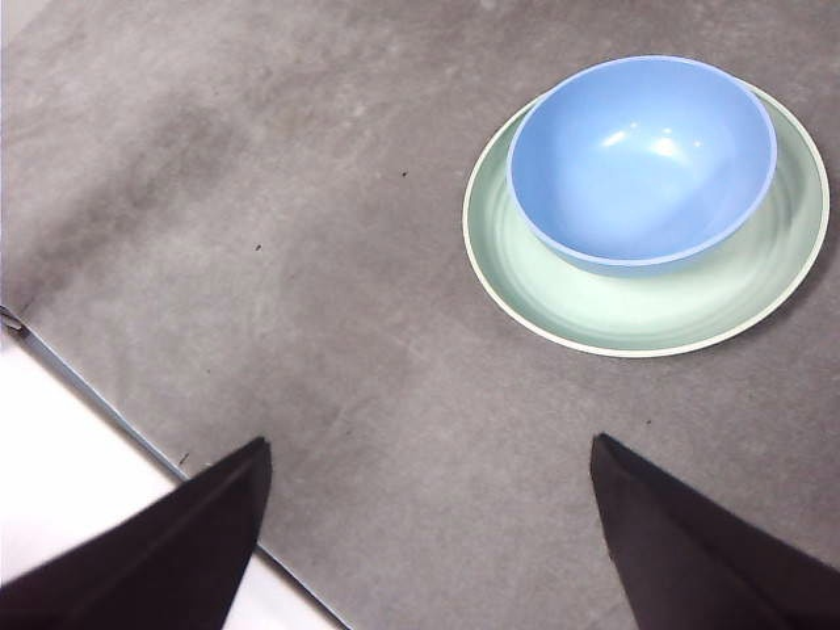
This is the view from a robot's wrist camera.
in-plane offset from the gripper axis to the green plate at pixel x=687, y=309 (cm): right 14.3 / down 4.6
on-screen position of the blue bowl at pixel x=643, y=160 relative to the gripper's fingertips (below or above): above
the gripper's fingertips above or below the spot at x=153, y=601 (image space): above
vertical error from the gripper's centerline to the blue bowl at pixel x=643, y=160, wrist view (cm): up 2.5
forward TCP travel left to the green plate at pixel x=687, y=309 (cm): 20.7
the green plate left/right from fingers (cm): right 14.3
